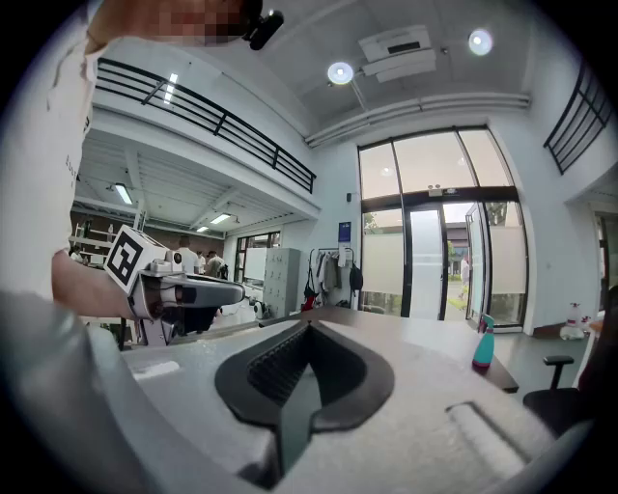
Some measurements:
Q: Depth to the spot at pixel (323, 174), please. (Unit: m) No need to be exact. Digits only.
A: 3.6
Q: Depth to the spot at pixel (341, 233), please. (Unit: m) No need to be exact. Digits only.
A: 3.2
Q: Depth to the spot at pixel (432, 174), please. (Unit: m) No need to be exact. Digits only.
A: 2.4
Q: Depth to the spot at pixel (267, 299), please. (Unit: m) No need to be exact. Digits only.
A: 3.7
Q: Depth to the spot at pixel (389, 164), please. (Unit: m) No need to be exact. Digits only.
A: 2.9
